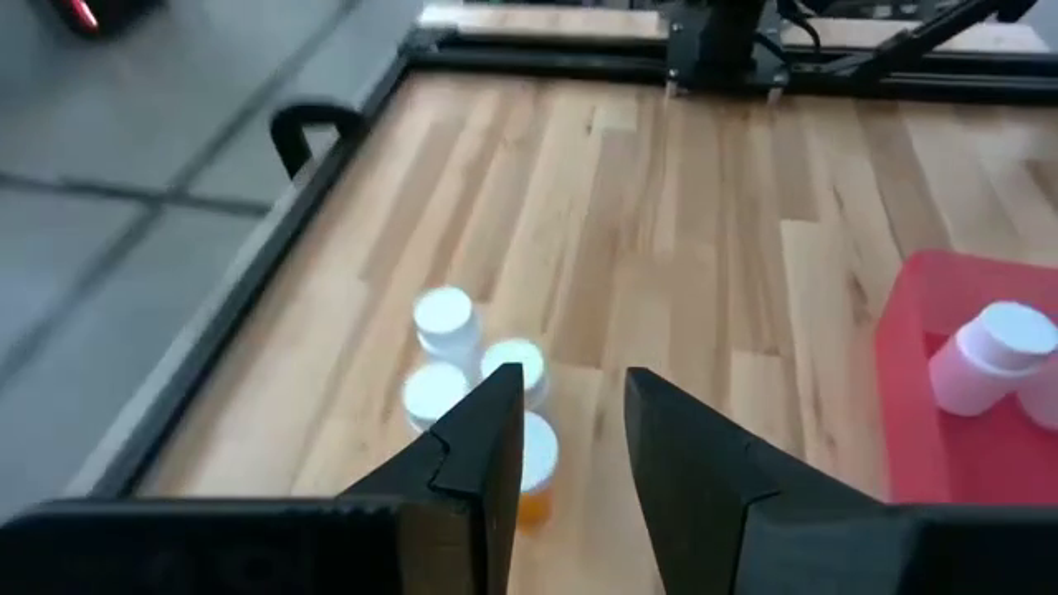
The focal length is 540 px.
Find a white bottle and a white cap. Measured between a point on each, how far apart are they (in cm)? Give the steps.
White bottle: pixel (997, 349), depth ≈ 29.7 cm
White cap: pixel (541, 440), depth ≈ 27.6 cm
Offset in the image plane ≈ 26.1 cm
Depth offset = 29.7 − 27.6 = 2.1 cm
Straight-line distance = √(offset in the image plane² + depth offset²) = √(26.1² + 2.1²) = 26.2 cm
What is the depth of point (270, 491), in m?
0.336
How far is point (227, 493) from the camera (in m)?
0.336
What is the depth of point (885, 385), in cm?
34.6
